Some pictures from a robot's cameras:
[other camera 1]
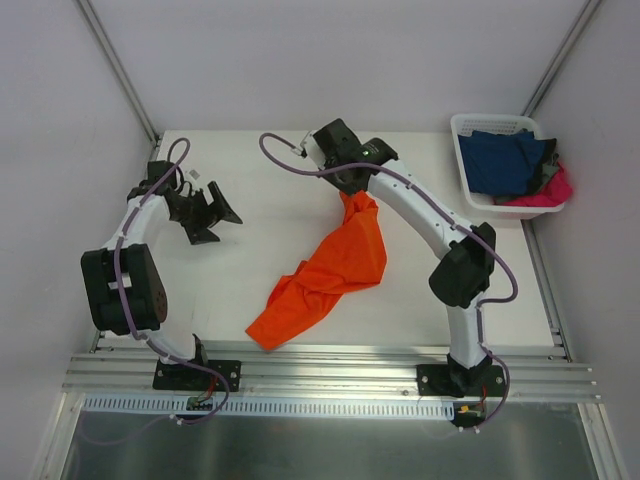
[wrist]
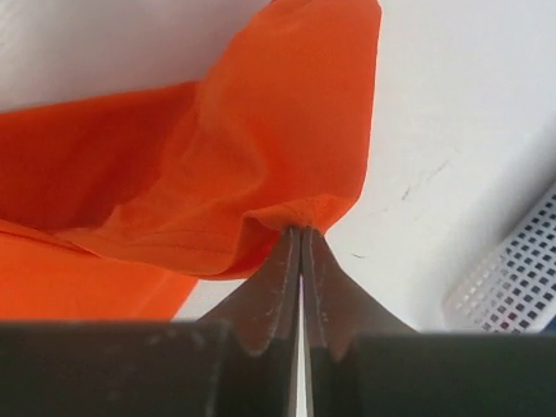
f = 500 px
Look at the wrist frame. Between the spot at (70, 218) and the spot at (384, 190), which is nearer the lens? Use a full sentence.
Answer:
In the comparison between the spot at (384, 190) and the spot at (70, 218), the closer to the camera is the spot at (70, 218).
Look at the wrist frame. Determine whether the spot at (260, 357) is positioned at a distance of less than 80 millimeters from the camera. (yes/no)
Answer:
yes
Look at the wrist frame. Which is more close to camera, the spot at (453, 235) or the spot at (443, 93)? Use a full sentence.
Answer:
From the camera's viewpoint, the closer of the spot at (453, 235) and the spot at (443, 93) is the spot at (443, 93).
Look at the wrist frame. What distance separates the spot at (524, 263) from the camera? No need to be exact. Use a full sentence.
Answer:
The distance between the camera and the spot at (524, 263) comes out to 450 millimeters.
